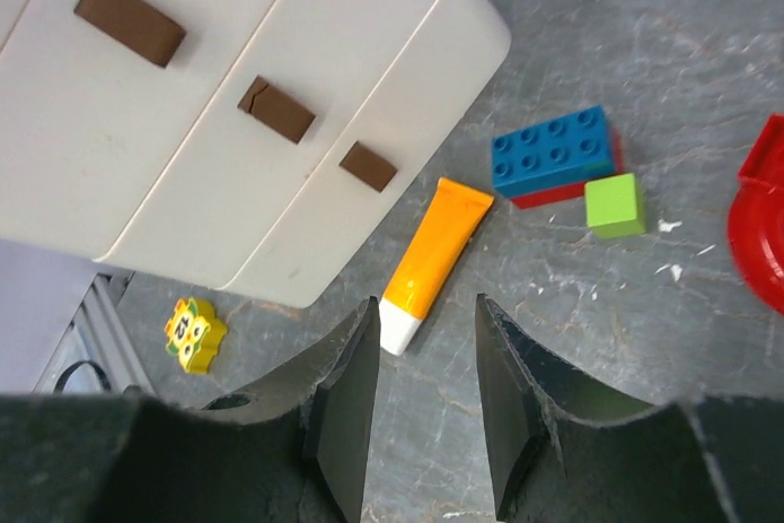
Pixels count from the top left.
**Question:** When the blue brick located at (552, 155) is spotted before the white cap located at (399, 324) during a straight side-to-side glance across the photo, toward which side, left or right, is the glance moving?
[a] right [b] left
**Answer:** [b] left

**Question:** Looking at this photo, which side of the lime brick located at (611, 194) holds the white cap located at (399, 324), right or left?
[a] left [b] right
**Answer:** [a] left

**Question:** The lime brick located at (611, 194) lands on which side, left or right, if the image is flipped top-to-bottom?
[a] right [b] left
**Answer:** [a] right

